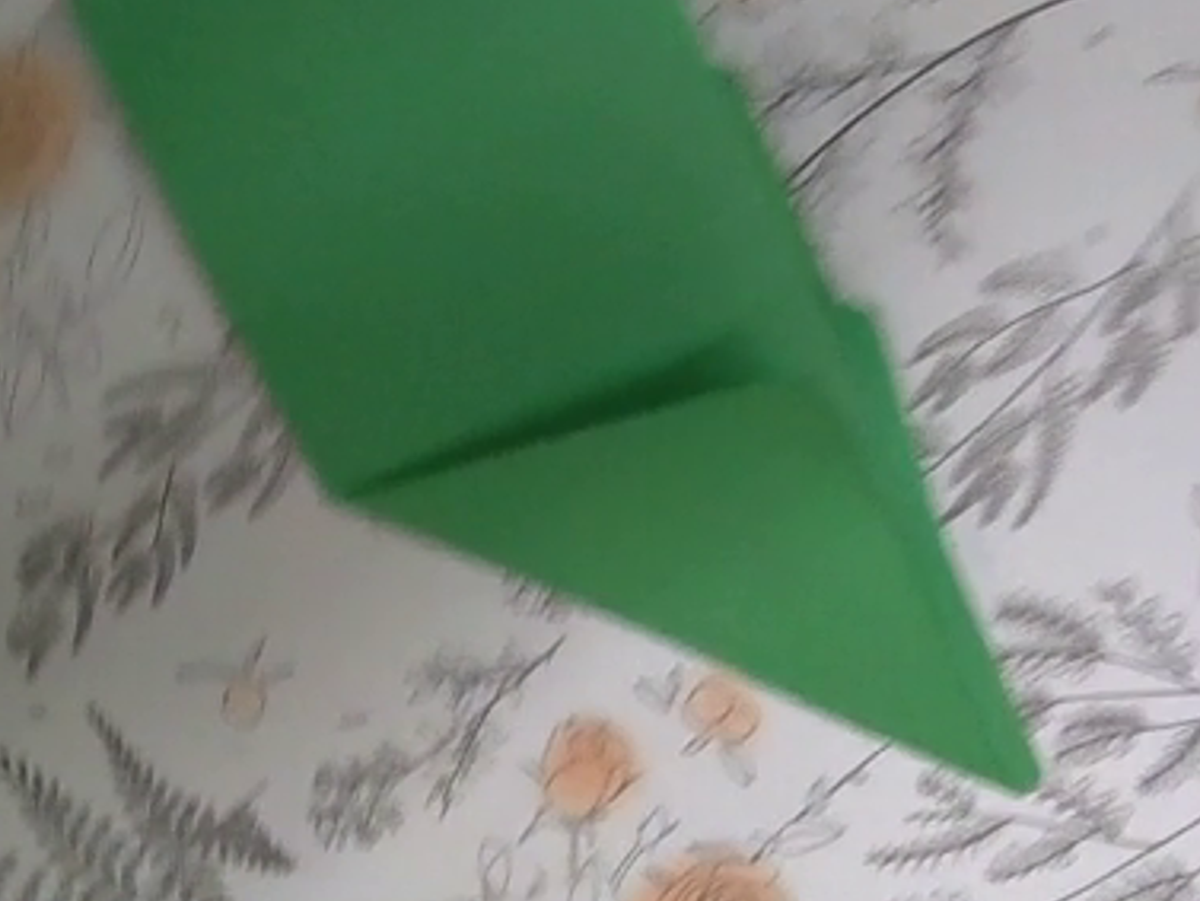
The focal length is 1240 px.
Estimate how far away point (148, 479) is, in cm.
23.3
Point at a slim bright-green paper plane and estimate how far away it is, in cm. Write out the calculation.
Position in the image: (472, 189)
Endpoints: (326, 487), (800, 232)
Size in the image = sqrt((800 - 326)^2 + (487 - 232)^2) = 538 px
True size: about 9.8 cm
Distance from the camera = focal length * true size / size in the image = 1240 * 9.8 / 538 = 22.6 cm
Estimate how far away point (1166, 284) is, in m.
0.220
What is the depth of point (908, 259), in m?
0.222
